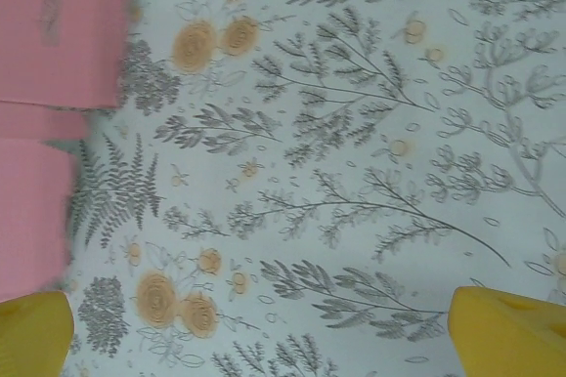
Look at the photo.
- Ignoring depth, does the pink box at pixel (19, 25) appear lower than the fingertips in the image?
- no
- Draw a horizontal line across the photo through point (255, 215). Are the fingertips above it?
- no
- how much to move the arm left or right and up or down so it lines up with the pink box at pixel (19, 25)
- 172 millimeters to the left, then 45 millimeters up
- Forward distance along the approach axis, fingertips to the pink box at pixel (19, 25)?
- 222 millimeters
